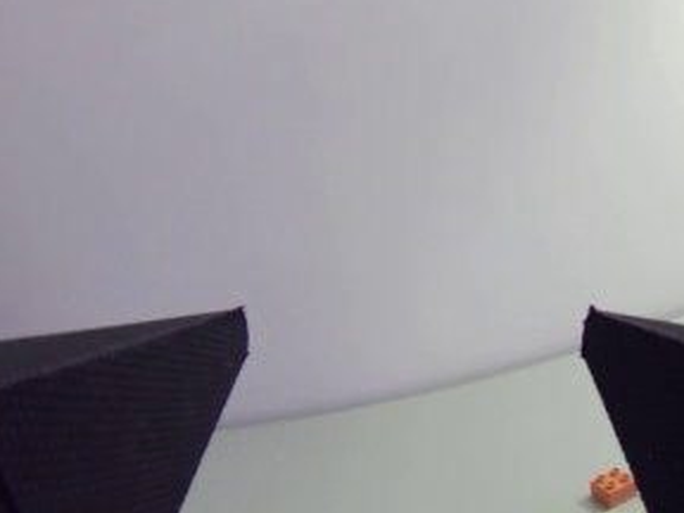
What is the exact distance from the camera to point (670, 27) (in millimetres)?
775

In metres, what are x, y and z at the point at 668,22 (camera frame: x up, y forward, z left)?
(0.410, 0.774, -0.583)

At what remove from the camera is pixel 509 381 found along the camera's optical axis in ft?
2.52

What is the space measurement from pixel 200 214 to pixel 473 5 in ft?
1.74

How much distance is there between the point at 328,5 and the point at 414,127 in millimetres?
229

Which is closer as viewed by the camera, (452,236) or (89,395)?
(89,395)

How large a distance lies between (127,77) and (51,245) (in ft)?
0.97

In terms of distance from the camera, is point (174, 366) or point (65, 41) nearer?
point (174, 366)

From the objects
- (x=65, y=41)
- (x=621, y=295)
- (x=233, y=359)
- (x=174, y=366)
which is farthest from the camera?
(x=621, y=295)

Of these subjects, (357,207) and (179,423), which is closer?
(179,423)

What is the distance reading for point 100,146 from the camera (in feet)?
2.54

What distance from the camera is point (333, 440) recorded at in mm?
697

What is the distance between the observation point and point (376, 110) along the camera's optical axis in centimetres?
77.6

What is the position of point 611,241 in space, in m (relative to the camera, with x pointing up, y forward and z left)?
(0.016, 0.813, -0.442)

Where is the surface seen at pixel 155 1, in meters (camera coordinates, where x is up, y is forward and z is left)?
(0.389, 0.750, 0.307)

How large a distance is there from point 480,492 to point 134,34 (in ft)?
2.58

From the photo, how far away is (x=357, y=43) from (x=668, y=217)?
60.6cm

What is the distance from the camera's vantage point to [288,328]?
811 millimetres

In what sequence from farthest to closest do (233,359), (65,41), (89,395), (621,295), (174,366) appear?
(621,295)
(65,41)
(233,359)
(174,366)
(89,395)

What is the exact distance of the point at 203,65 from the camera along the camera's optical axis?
76.4 cm

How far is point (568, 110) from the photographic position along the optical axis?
785 mm

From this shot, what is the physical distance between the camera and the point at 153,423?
3.04 inches

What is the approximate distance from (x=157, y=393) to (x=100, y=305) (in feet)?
2.65
